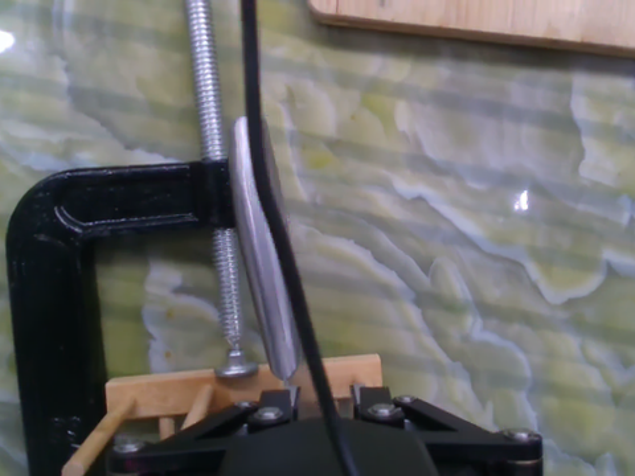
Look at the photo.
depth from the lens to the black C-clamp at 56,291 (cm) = 34
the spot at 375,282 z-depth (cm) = 36
